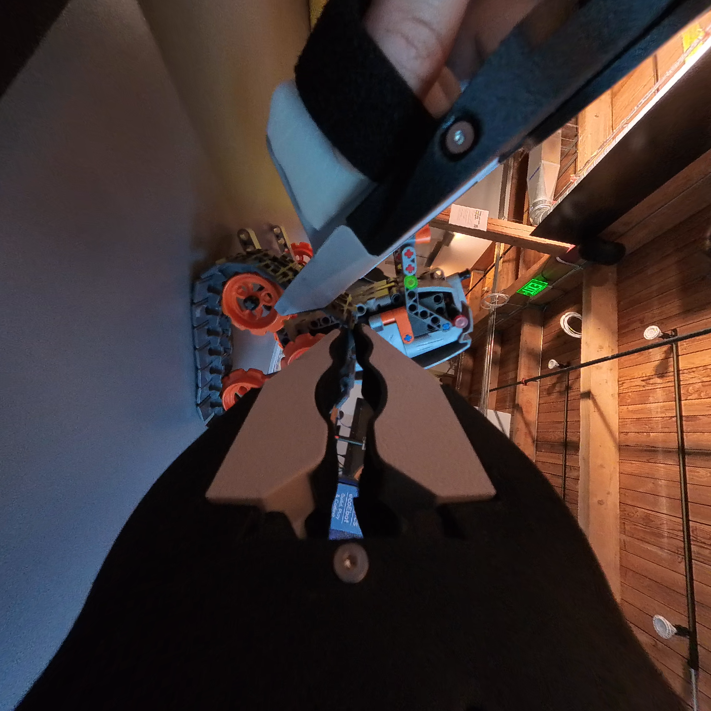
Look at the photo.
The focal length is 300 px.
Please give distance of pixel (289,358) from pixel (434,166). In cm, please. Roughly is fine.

The real-world distance between pixel (289,358) and pixel (434,166) is approximately 11 cm.

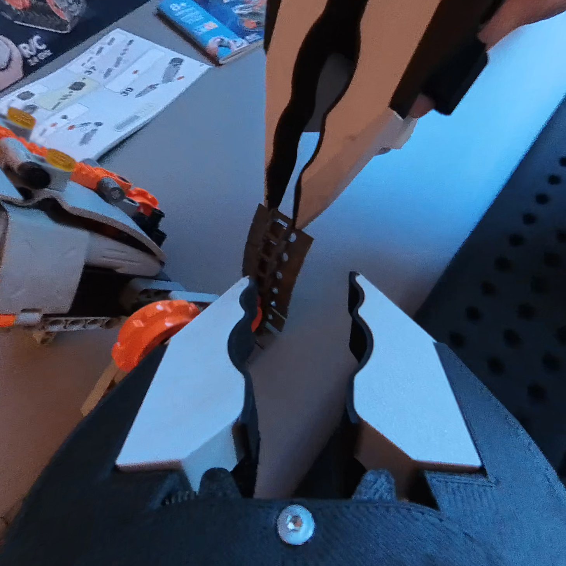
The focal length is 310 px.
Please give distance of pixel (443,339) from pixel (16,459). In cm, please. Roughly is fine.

The real-world distance between pixel (443,339) and pixel (16,459) is approximately 26 cm.

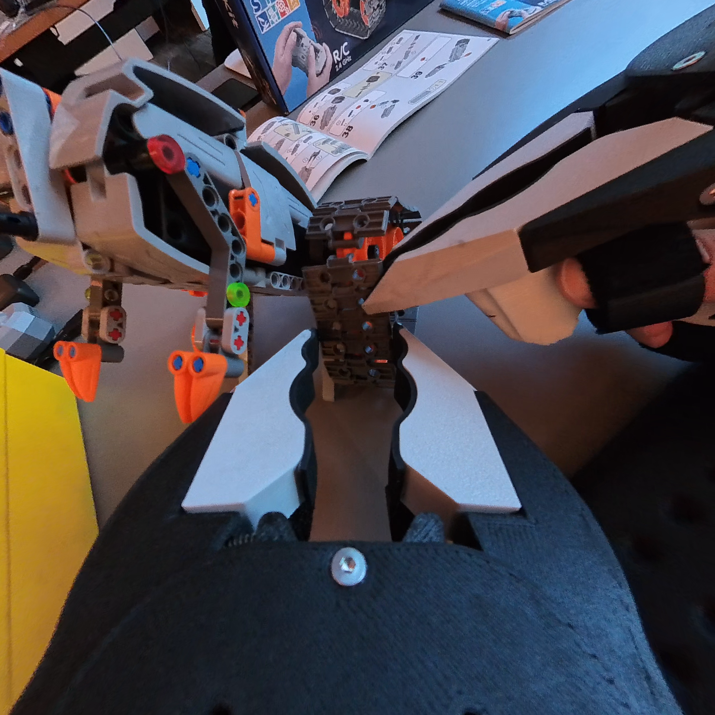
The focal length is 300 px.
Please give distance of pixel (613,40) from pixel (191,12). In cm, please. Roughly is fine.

The real-world distance between pixel (613,40) and pixel (191,12) is approximately 405 cm.

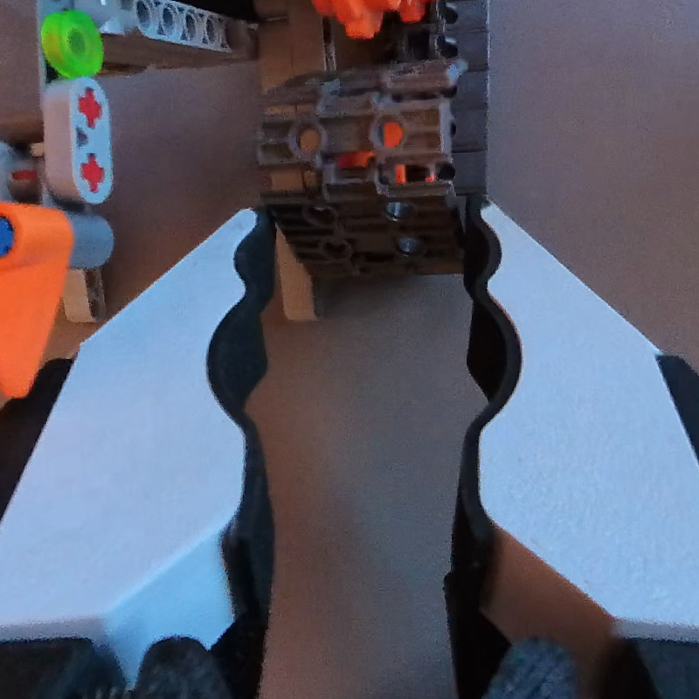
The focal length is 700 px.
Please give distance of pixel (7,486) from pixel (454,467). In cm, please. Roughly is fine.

The real-world distance between pixel (7,486) and pixel (454,467) is approximately 11 cm.

